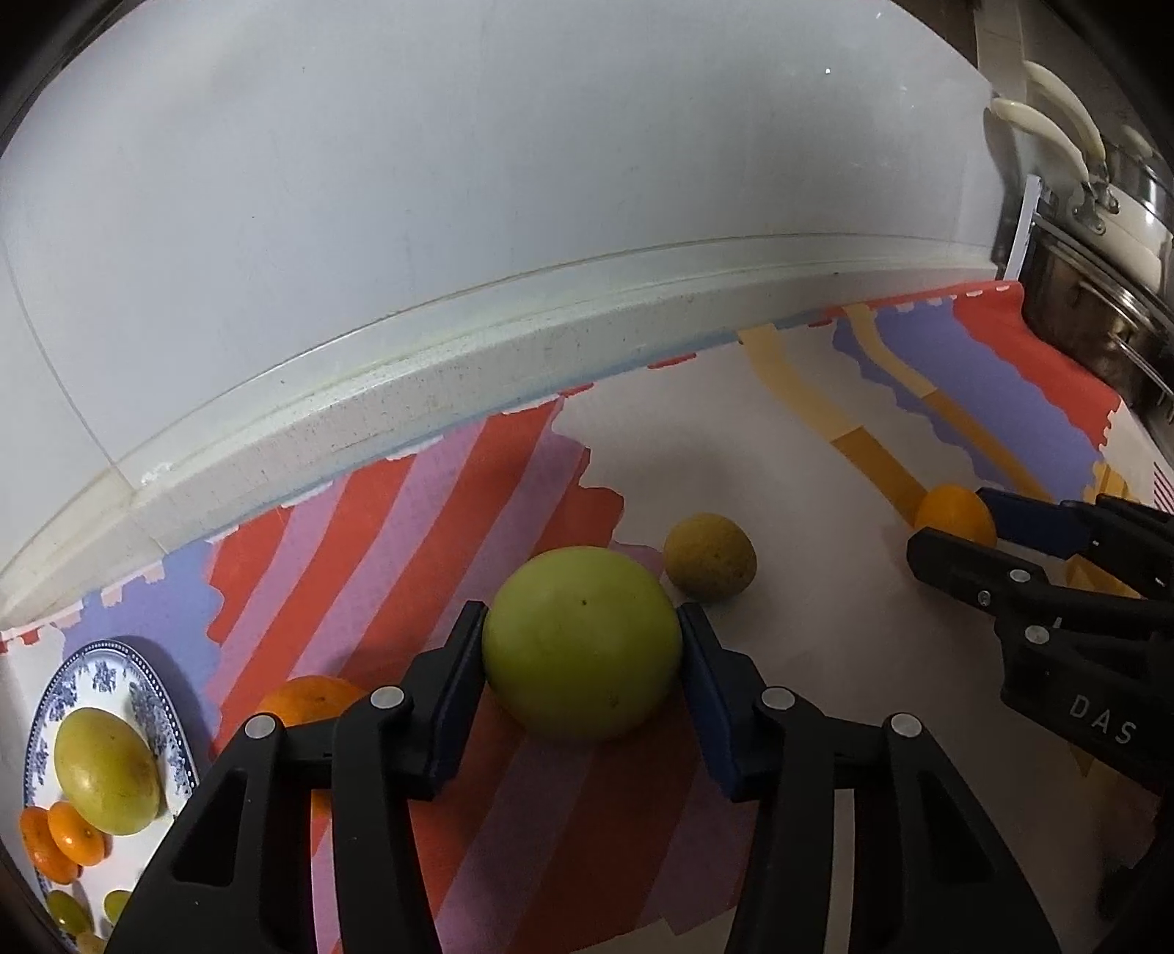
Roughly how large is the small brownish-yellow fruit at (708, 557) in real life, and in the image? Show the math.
True size: about 2.6 cm
Edge pixels: (680, 591), (737, 524)
Apparent size = sqrt((737 - 680)^2 + (591 - 524)^2) = 88 px
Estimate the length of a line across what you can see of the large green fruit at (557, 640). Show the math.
True size: about 4.4 cm
Edge pixels: (483, 636), (681, 649)
Apparent size = sqrt((681 - 483)^2 + (649 - 636)^2) = 198 px
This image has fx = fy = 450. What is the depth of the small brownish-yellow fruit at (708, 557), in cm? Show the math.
Distance from the camera = focal length * true size / apparent size = 450 * 2.6 / 88 = 13.3 cm
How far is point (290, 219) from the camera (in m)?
0.109
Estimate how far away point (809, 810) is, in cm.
4.6
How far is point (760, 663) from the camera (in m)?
0.119
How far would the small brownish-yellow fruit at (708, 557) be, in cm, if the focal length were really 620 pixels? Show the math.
Distance from the camera = focal length * true size / apparent size = 620 * 2.6 / 88 = 18.3 cm
